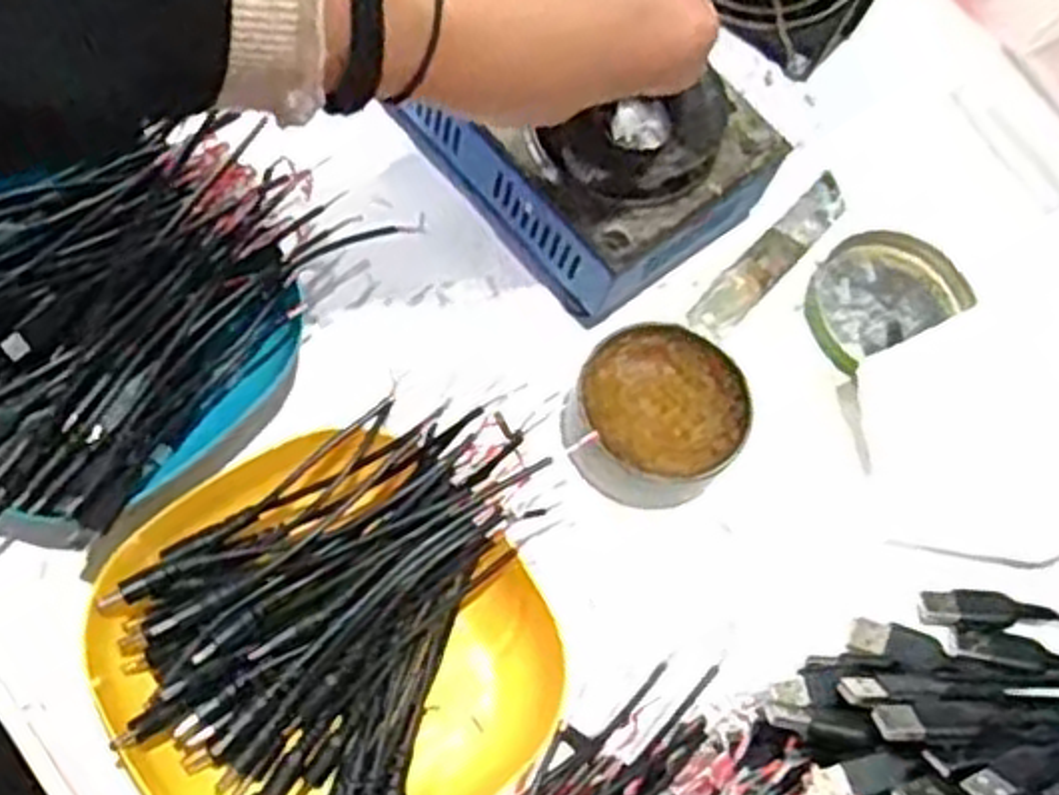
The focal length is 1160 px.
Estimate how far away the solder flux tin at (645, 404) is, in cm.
43.5
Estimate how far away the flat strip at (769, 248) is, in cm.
47.2
